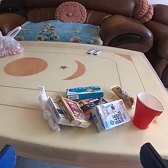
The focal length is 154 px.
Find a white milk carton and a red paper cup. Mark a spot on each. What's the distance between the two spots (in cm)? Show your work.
White milk carton: at (110, 116), depth ~ 38.0 cm
Red paper cup: at (147, 110), depth ~ 36.8 cm
Offset across the image ~ 9.7 cm
Depth offset = 38.0 - 36.8 = 1.2 cm
Distance = sqrt(offset across the image**2 + depth offset**2) = sqrt(9.7**2 + 1.2**2) = 9.8 cm
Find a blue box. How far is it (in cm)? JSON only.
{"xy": [84, 92], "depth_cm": 46.9}
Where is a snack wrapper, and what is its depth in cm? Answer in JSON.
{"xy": [123, 93], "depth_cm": 50.0}
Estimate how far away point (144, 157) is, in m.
0.103
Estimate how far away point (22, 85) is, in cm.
55.0
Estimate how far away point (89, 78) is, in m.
0.617
